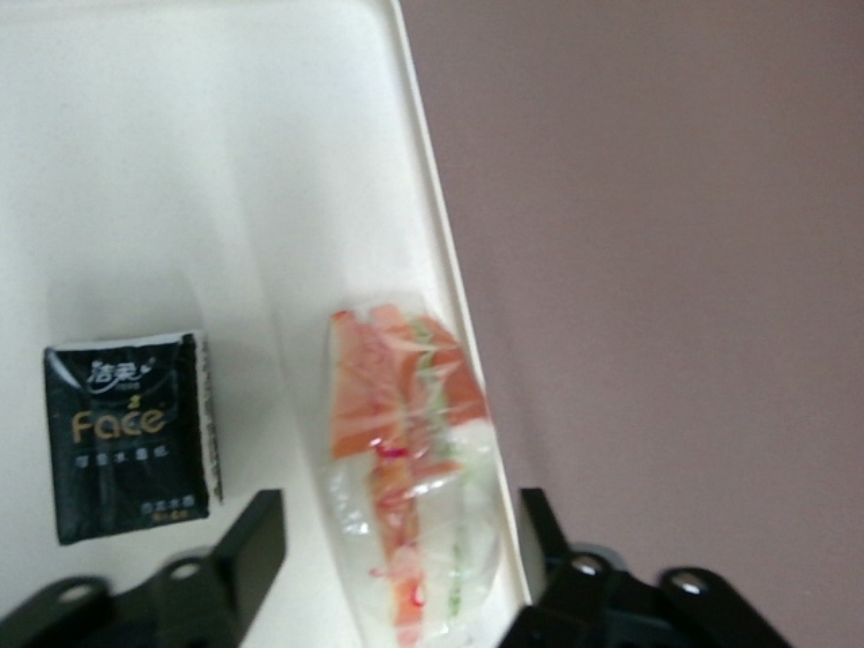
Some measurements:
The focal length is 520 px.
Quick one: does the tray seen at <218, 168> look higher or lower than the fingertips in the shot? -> The tray seen at <218, 168> is higher in the shot.
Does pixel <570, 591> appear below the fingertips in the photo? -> Yes.
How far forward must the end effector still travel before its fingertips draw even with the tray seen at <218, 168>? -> Ignoring sideways offset, the tray seen at <218, 168> is ahead of the fingertips along the gripper's pointing direction by 9.3 cm.
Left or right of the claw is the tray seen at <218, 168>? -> The lateral correction needed for the tray seen at <218, 168> is to the left.
